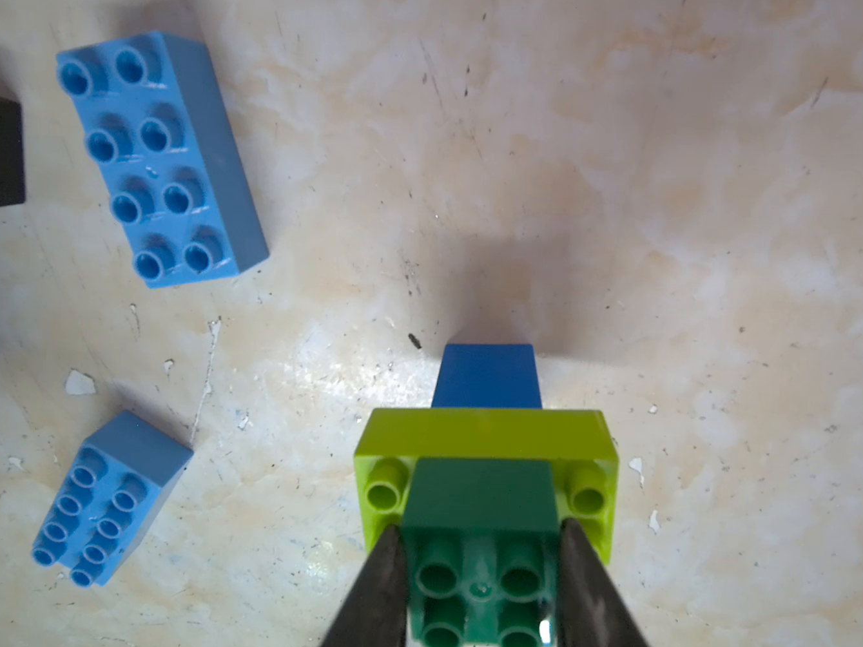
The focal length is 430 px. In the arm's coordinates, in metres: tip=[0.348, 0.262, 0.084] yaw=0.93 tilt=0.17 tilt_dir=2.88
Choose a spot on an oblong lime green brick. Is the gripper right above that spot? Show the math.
Oblong lime green brick: at (484, 437)
Where the gripper would land: (479, 548)
Offset right in the image ≈ 0.001 m
Offset up in the image ≈ 0.021 m
Image right, in the arm's axes = (cos(yaw), sin(yaw)) = (cos(0.93), sin(0.93)) = (0.598, 0.802)
Image up, in the arm's axes = (-sin(yaw), cos(yaw)) = (-0.802, 0.598)
Move = offset right × image right + offset up × image up = 0.001 × (0.598, 0.802) + 0.021 × (-0.802, 0.598) = (-0.016, 0.013) m
Goal = tip + move = (0.348, 0.262) + (-0.016, 0.013) = (0.332, 0.275) m
Length of the move = √((-0.016)² + 0.013²) = 0.021 m
Lined up (within 0.02 m)? 0.021 ≥ 0.02, so no
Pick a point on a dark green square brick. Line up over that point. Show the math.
Dark green square brick: at (482, 496)
Where the gripper would land: (479, 548)
Offset right in the image ≈ 0.001 m
Offset up in the image ≈ 0.017 m
Image right, in the arm's axes = (cos(yaw), sin(yaw)) = (cos(0.93), sin(0.93)) = (0.598, 0.802)
Image up, in the arm's axes = (-sin(yaw), cos(yaw)) = (-0.802, 0.598)
Move = offset right × image right + offset up × image up = 0.001 × (0.598, 0.802) + 0.017 × (-0.802, 0.598) = (-0.013, 0.011) m
Goal = tip + move = (0.348, 0.262) + (-0.013, 0.011) = (0.335, 0.273) m
Length of the move = √((-0.013)² + 0.011²) = 0.017 m
Lined up before moving (within 0.02 m)? 0.017 < 0.02, so yes
